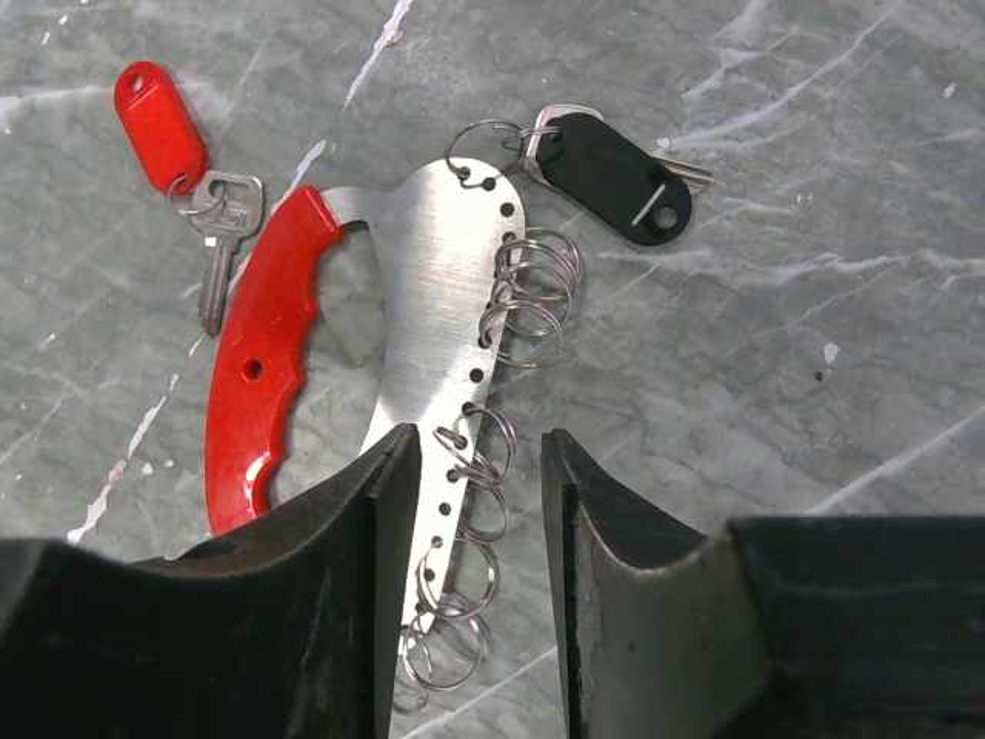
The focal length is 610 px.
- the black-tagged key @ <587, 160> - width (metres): 0.022
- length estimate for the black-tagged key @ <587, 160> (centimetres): 4.7
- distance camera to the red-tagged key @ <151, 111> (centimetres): 19.7
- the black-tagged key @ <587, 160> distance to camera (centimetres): 17.2
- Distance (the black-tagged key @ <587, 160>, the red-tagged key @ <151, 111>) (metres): 0.144
